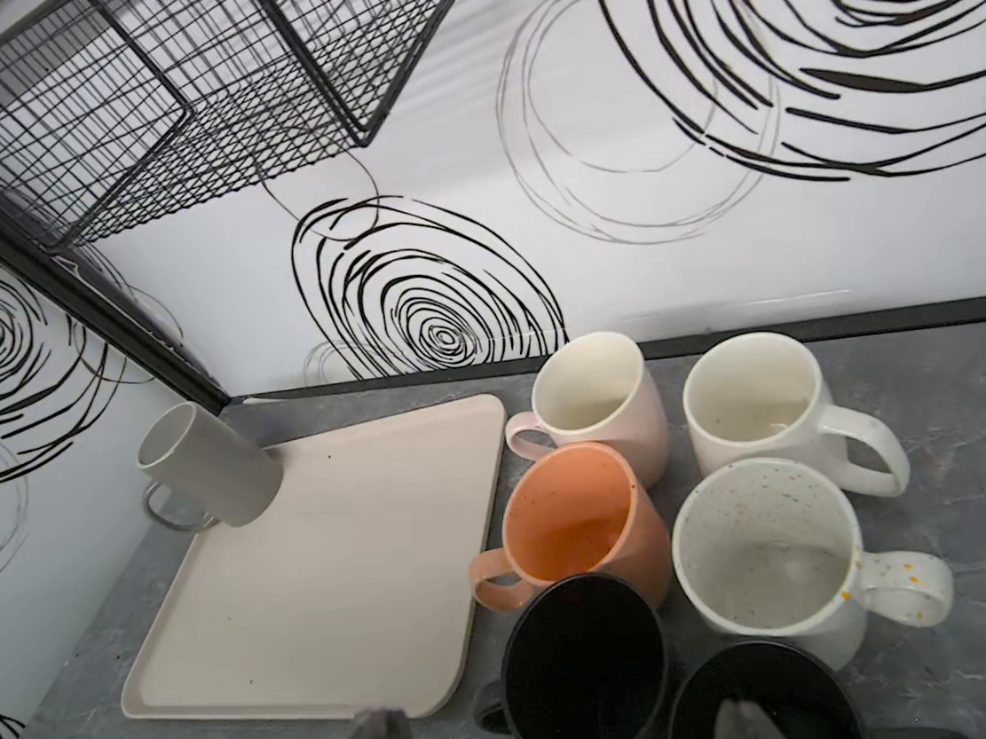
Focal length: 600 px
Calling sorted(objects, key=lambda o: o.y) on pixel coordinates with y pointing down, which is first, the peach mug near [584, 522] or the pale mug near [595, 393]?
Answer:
The pale mug.
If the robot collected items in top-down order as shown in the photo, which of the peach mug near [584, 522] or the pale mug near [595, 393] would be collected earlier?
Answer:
The pale mug.
